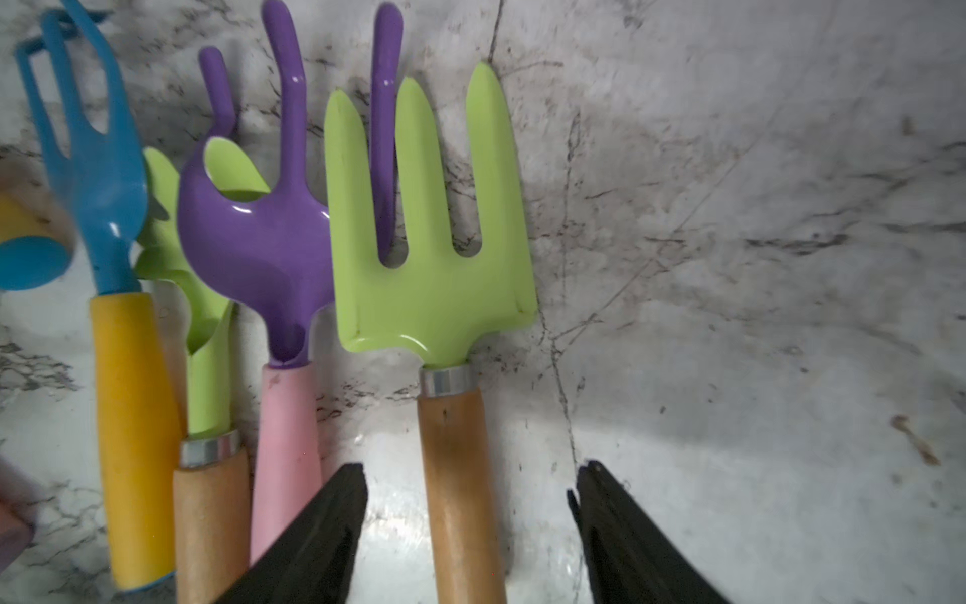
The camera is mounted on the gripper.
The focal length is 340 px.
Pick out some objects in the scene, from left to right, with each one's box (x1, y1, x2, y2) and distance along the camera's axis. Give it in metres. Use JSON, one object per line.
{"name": "blue garden fork", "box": [16, 0, 183, 590], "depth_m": 0.122}
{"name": "blue yellow tool handle", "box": [90, 292, 182, 590], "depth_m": 0.126}
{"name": "green garden tool", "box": [135, 48, 270, 604], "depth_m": 0.121}
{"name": "pink plastic handle", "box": [250, 363, 323, 565], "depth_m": 0.114}
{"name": "green garden tool", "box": [325, 64, 537, 604], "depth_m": 0.116}

